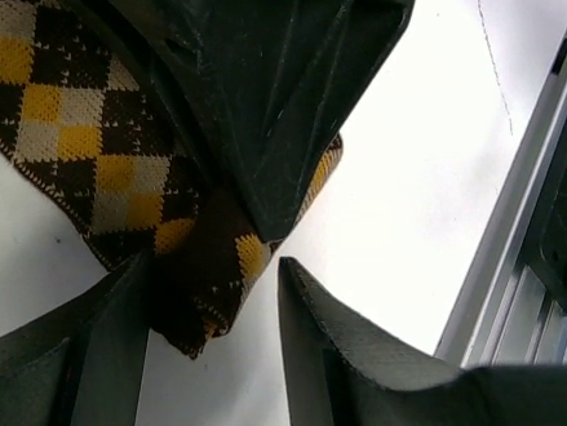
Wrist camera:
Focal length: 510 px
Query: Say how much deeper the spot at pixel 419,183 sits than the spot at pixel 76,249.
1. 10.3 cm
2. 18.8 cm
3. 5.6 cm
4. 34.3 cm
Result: 1.
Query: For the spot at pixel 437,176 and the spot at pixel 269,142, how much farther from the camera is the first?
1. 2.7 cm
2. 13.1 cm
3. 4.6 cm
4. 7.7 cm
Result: 2.
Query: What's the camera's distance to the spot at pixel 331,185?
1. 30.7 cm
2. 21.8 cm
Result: 2.
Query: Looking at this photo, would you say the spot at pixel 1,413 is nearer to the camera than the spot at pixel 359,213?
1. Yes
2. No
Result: 1.
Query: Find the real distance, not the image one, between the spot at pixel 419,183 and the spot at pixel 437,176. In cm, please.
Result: 1.5 cm
